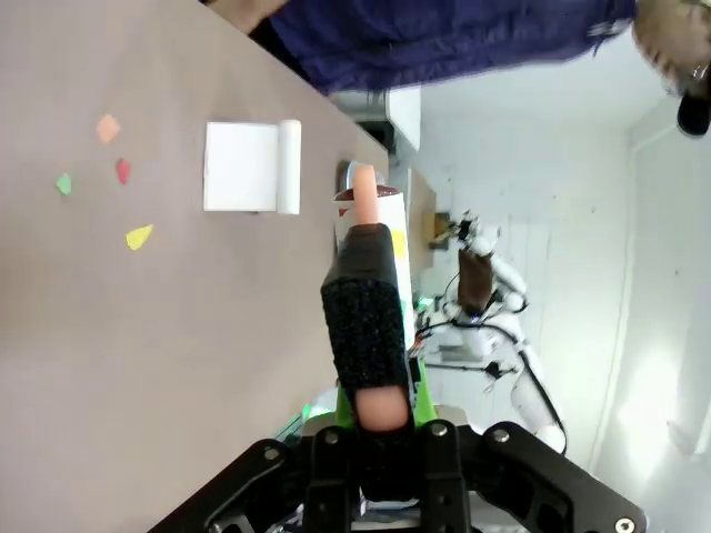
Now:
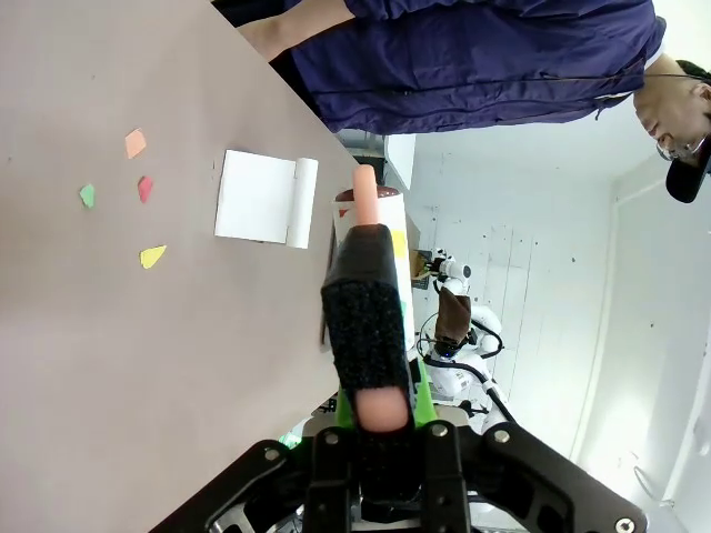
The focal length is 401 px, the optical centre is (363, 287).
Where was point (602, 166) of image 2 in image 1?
[615, 114]
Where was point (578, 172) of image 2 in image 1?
[591, 122]
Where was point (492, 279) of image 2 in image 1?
[514, 236]
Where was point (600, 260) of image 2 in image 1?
[620, 210]
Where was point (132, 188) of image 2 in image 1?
[110, 171]
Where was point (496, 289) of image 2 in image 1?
[518, 246]
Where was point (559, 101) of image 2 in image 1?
[551, 39]
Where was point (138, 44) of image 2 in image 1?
[100, 33]
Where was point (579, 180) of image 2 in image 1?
[593, 130]
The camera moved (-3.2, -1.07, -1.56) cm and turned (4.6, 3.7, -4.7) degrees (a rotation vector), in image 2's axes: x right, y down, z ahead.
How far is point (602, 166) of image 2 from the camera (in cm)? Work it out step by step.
Same point in image 1: (615, 114)
Lens distortion: too large to triangulate
Depth by eye: about 328.9 cm
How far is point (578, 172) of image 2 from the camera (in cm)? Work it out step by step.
Same point in image 1: (591, 122)
Lens distortion: too large to triangulate
Depth by eye: about 358.5 cm
